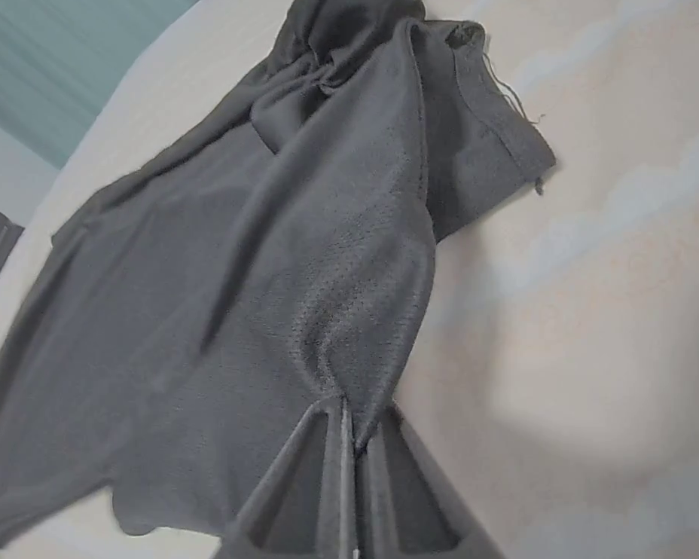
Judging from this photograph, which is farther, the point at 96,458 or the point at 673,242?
the point at 96,458

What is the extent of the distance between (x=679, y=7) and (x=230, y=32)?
531 millimetres

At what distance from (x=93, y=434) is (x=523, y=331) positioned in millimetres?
223

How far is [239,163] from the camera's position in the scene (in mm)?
226

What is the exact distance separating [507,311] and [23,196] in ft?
8.741

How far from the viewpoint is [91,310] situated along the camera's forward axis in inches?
10.34

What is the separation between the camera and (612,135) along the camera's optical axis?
0.110 m

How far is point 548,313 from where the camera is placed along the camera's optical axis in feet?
0.342

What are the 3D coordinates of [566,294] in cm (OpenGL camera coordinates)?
(6.1, -0.6, -10.3)

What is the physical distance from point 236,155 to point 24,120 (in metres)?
2.447

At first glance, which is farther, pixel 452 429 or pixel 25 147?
pixel 25 147

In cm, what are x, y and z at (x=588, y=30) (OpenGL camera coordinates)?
(10.5, 10.2, -12.8)

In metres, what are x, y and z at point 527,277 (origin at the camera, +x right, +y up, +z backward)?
(0.053, -0.001, -0.112)

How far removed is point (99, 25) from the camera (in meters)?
1.301

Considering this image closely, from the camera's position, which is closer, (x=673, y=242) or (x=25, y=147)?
(x=673, y=242)

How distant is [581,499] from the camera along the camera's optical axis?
8.2 cm

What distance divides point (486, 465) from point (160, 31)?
1.888 metres

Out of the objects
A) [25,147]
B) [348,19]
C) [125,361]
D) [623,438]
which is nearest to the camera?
[623,438]

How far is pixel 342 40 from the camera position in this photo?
0.603 ft

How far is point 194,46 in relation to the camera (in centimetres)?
56.6

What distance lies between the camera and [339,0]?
6.29 inches

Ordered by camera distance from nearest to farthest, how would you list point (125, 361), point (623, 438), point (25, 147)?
point (623, 438) < point (125, 361) < point (25, 147)

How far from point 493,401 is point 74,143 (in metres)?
2.560
